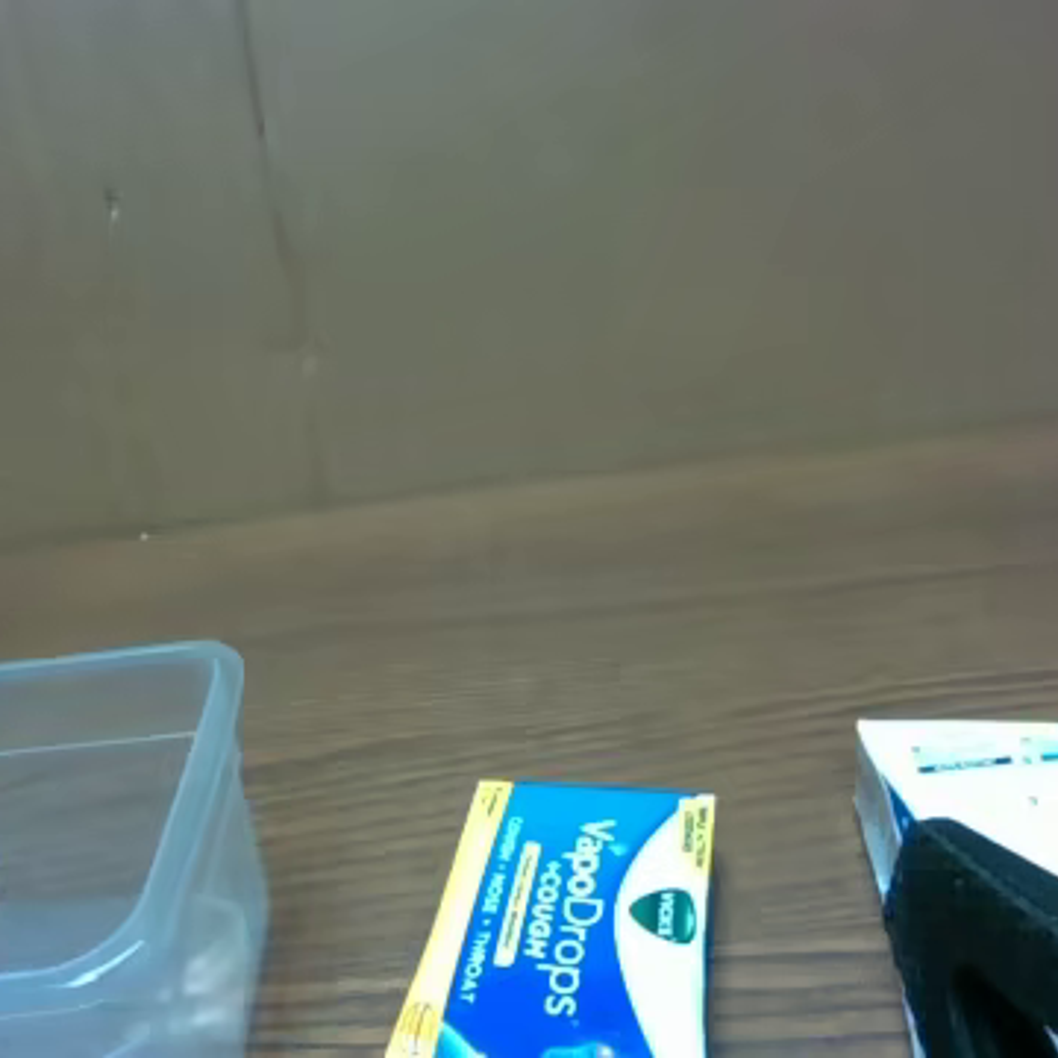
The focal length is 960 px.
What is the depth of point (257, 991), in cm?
30.7
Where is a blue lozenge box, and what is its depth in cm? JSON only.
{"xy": [559, 974], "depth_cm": 25.7}
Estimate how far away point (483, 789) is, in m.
0.330
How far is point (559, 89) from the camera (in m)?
0.539
